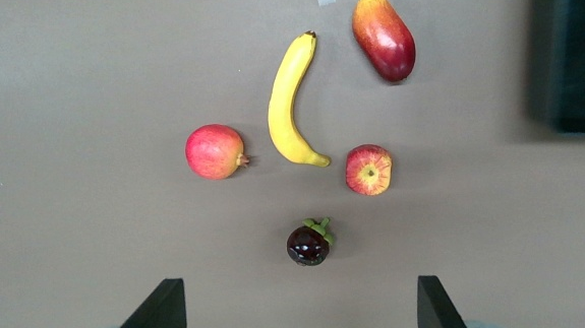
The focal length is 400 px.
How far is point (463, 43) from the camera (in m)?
0.543
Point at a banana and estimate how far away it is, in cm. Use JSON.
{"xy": [288, 138], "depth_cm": 54.3}
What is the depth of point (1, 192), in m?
0.615
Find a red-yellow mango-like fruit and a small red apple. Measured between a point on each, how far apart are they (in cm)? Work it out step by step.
Red-yellow mango-like fruit: at (383, 36), depth ≈ 49.3 cm
Small red apple: at (367, 160), depth ≈ 51.4 cm
Gap across the image ≈ 15.9 cm
Depth gap = 51.4 - 49.3 = 2.1 cm
Total distance = sqrt(gap across the image^2 + depth gap^2) = sqrt(15.9^2 + 2.1^2) = 16.0 cm
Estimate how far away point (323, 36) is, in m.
0.551
